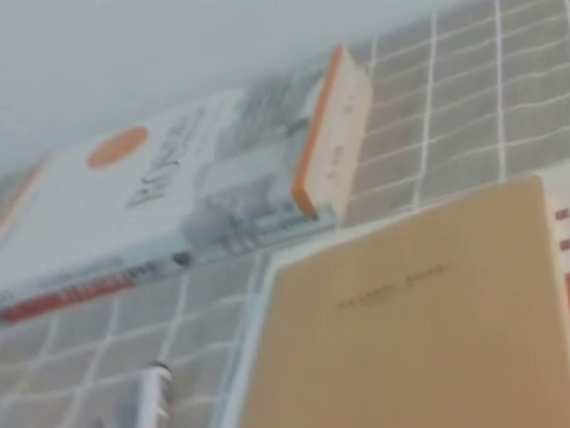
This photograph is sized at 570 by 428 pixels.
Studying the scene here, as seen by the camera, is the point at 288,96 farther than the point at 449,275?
Yes

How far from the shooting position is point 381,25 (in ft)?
2.545

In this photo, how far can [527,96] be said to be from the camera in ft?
1.893

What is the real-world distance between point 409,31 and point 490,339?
43.2 centimetres

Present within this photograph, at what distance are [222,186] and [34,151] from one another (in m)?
0.368

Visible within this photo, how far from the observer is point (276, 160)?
57.8cm

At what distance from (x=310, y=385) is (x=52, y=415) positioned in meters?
0.186

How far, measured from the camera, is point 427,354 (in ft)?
1.232

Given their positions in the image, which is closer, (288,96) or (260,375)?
(260,375)

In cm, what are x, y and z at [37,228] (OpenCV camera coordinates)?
(-16.7, 1.0, 66.9)

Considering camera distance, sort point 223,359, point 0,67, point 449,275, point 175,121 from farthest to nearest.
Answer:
point 0,67
point 175,121
point 223,359
point 449,275

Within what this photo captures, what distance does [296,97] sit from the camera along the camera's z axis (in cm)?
64.9

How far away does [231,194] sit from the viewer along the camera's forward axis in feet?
1.863

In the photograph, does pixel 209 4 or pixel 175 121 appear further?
pixel 209 4

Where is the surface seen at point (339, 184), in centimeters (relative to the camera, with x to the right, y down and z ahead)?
(3.2, -1.7, 57.0)

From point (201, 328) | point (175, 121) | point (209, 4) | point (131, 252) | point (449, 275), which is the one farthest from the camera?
point (209, 4)

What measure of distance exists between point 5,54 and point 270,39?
0.750 feet

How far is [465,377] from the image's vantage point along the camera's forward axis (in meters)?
0.355

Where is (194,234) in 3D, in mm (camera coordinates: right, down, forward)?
(-52, 12, 566)

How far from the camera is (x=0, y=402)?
1.828 feet

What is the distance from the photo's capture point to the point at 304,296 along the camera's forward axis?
45.4cm

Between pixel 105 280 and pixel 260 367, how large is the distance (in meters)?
0.201

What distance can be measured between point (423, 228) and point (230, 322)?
4.83 inches
